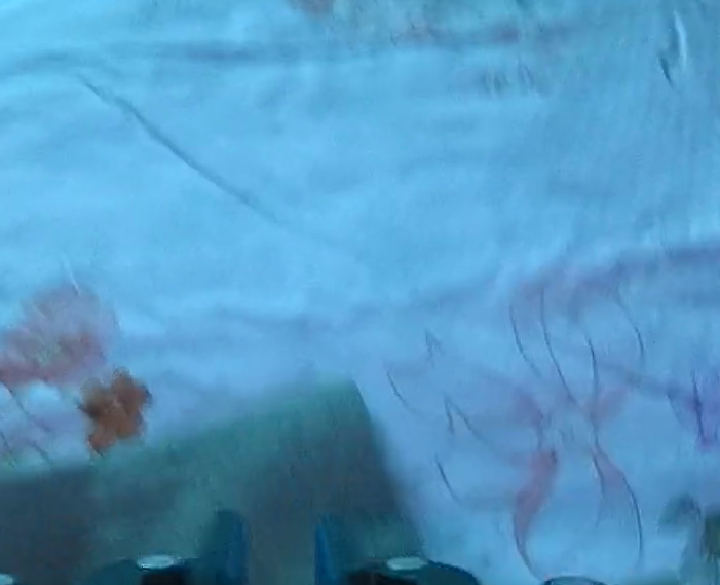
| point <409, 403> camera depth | 26.7 cm |
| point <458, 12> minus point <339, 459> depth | 18.2 cm |
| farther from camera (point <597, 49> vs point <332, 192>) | point <597, 49> |
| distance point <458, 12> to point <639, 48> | 10.7 cm |
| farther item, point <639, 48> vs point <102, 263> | point <639, 48> |
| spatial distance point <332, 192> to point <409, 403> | 11.4 cm |
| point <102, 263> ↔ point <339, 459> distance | 14.7 cm |
